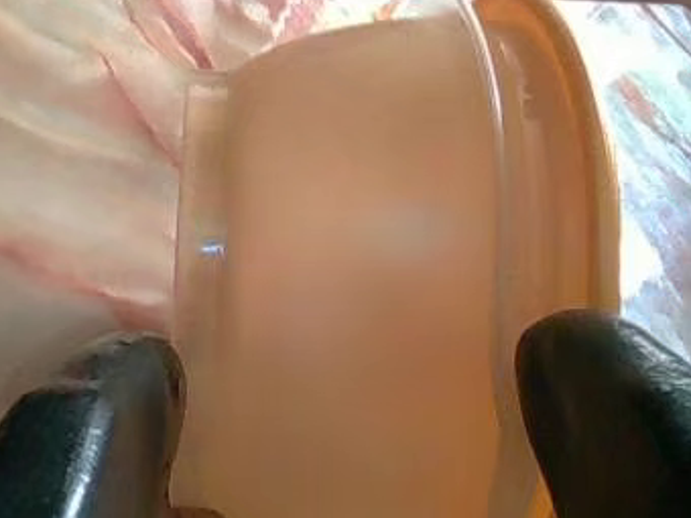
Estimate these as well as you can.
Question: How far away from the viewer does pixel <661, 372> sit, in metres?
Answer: 0.078 m.

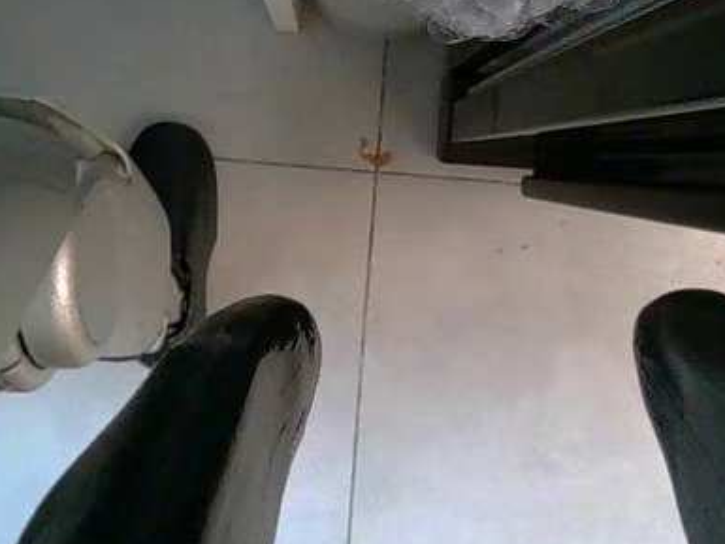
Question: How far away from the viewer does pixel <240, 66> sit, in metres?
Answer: 0.619 m.

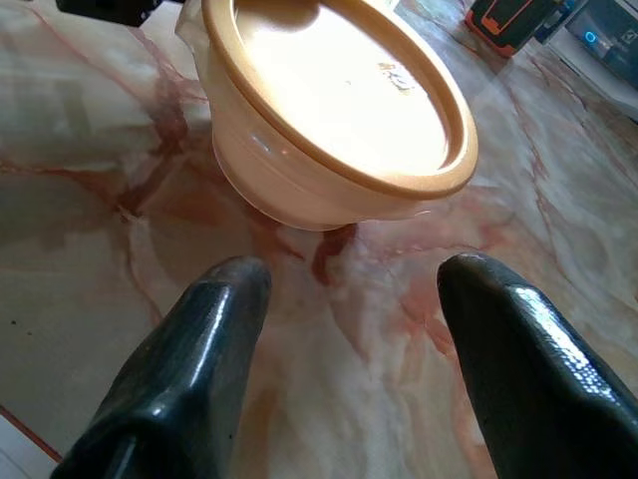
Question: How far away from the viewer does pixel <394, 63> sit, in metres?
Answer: 0.189 m.

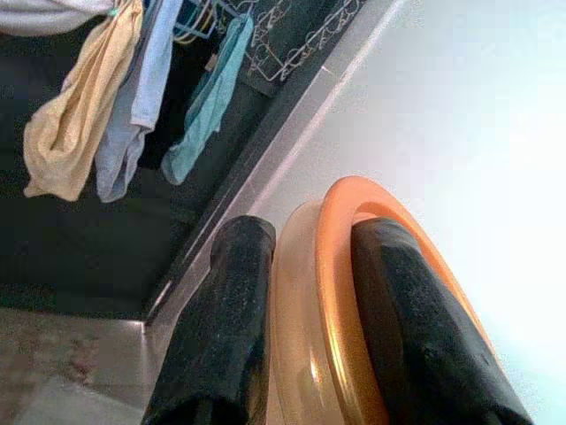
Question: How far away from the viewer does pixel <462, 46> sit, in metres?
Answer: 0.576 m.

